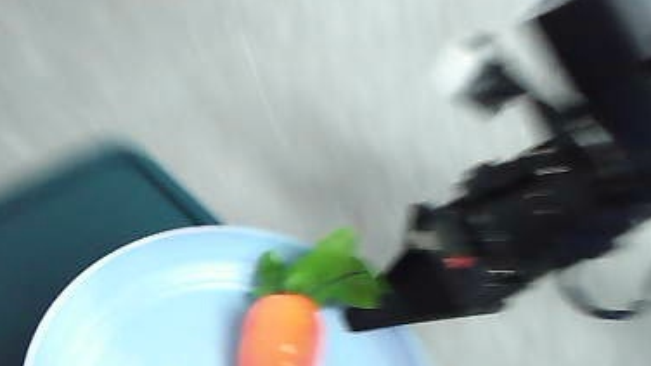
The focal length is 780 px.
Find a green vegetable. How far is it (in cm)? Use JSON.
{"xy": [329, 273], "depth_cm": 45.5}
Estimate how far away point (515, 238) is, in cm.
38.6
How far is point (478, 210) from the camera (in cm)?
39.8
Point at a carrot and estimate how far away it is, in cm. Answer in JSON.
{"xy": [284, 330], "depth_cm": 43.6}
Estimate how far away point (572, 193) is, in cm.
37.0
